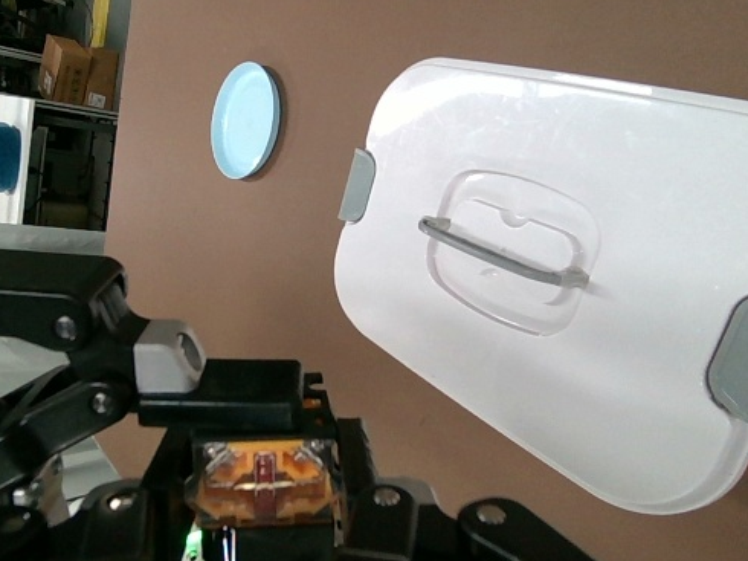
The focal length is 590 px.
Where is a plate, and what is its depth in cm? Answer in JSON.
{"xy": [246, 116], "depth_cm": 95.6}
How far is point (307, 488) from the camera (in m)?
0.121
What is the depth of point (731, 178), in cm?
30.4
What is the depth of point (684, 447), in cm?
31.5
